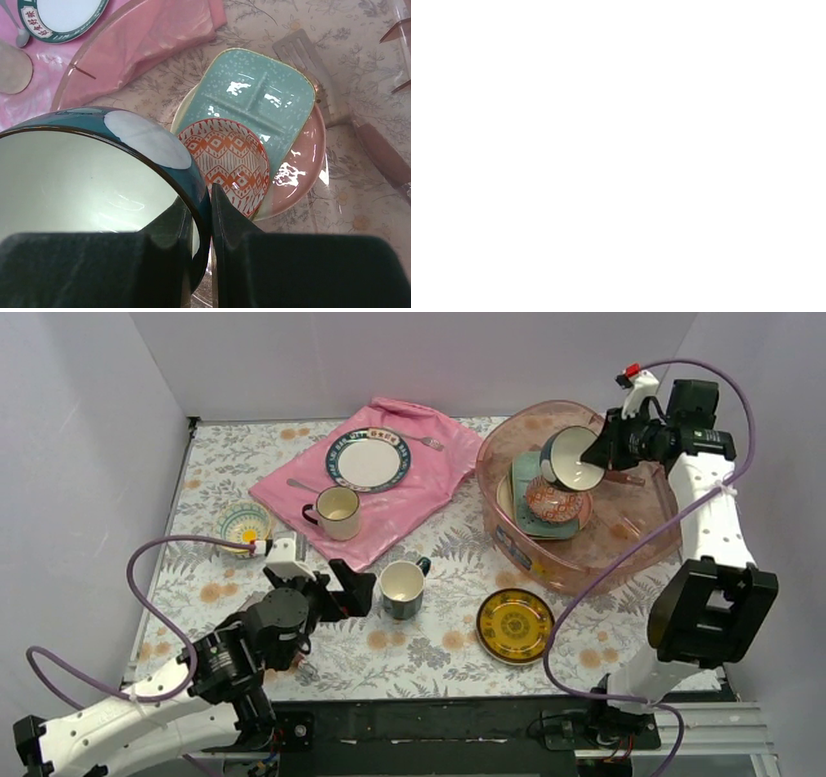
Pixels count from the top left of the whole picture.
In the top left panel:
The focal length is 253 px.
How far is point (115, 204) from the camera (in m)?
0.163
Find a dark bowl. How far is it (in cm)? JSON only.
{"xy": [96, 173], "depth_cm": 15.4}
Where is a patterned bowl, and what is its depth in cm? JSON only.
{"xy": [225, 161], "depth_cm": 31.6}
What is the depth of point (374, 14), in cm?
32.3
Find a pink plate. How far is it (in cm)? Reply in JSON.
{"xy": [301, 166], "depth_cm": 32.4}
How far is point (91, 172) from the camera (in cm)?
15.2
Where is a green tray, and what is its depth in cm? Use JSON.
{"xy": [257, 96], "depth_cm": 31.1}
